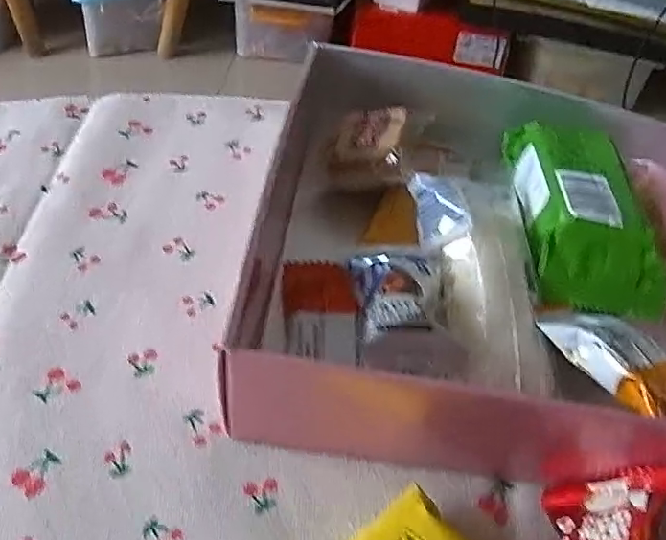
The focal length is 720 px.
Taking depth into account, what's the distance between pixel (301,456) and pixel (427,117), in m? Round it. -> 0.18 meters.
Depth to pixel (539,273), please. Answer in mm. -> 263 millimeters.
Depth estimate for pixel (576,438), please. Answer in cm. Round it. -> 20 centimeters.
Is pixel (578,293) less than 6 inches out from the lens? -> Nope.
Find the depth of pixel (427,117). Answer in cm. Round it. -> 33 centimeters.
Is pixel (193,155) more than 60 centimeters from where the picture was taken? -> Nope.
